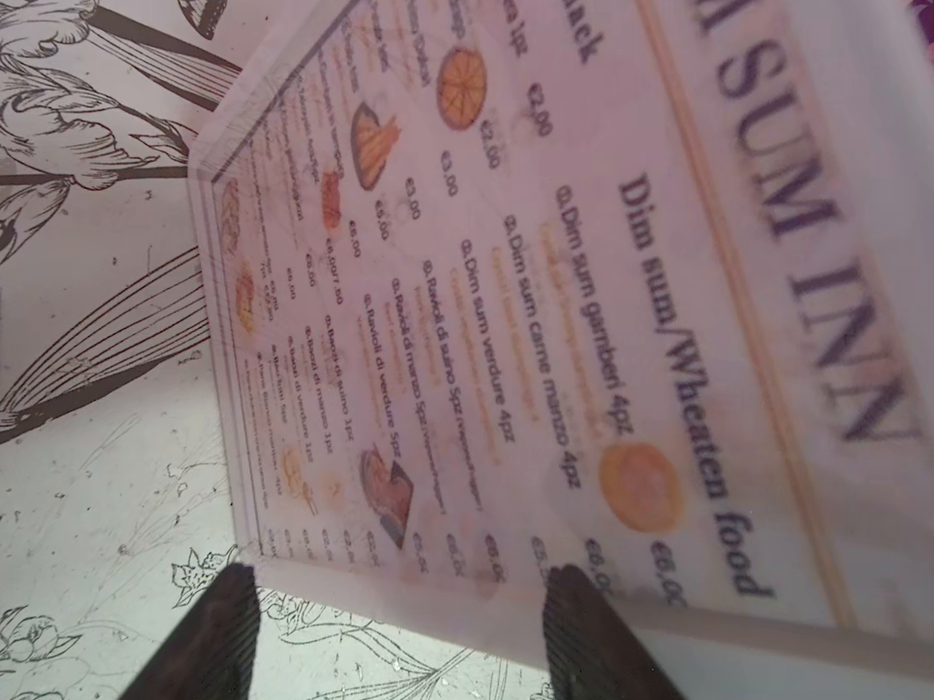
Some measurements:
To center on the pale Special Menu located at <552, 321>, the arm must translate right.
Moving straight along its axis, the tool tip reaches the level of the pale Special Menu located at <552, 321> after one inch.
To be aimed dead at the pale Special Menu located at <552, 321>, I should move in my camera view up.
